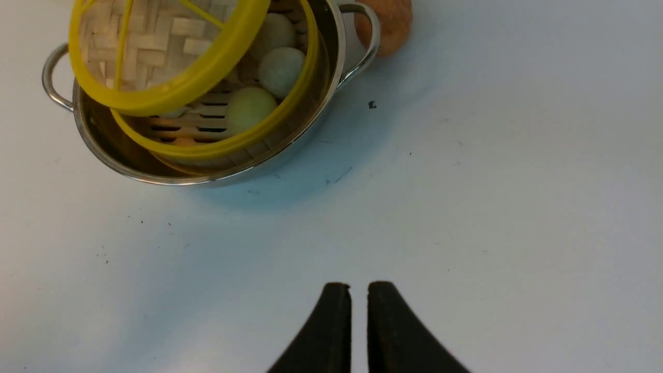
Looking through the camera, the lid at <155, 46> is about 35.7 centimeters away.
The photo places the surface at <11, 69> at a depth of 57.6 centimeters.
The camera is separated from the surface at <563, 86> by 46.5 centimeters.
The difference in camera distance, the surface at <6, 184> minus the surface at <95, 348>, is 8.0 centimeters.
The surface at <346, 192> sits 45.5 centimeters from the camera.
